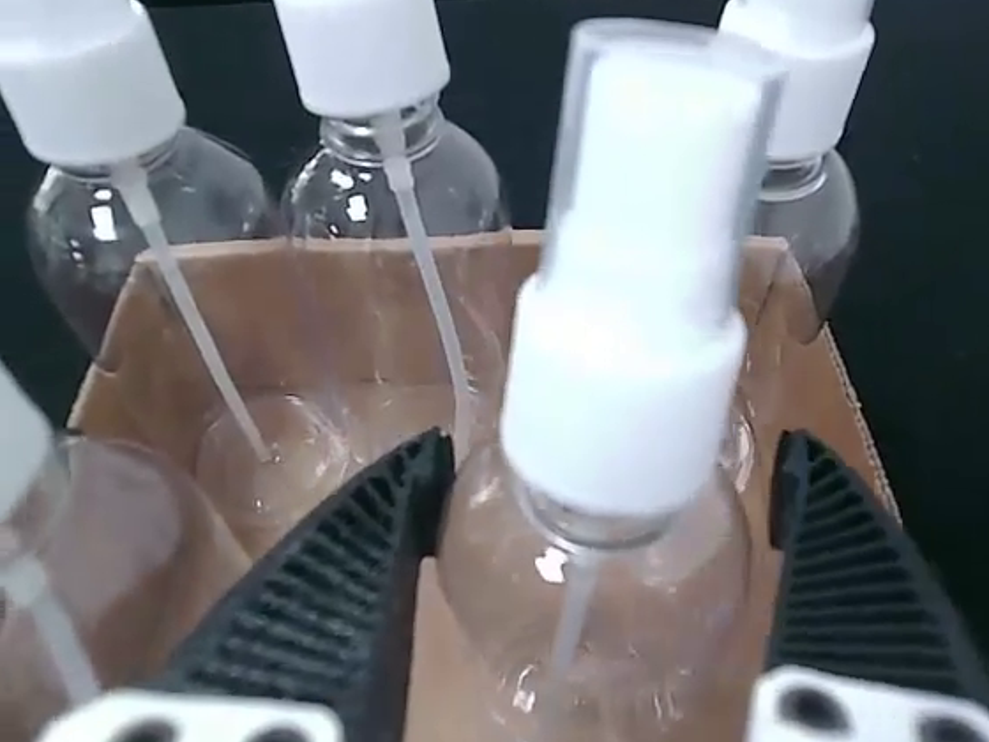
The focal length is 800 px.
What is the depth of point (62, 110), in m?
0.12
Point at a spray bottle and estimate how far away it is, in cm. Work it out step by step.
Location: (133, 184)
Endpoints: (46, 288), (243, 157)
Size in pixels = sqrt((243 - 46)**2 + (288 - 157)**2) = 237 px
Physical size ~ 3.9 cm
Distance from the camera = focal length * physical size / size in pixels = 800 * 3.9 / 237 = 13.2 cm
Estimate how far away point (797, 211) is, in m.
0.15
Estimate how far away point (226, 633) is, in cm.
8.9
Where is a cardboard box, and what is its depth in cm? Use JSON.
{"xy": [235, 278], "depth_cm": 15.3}
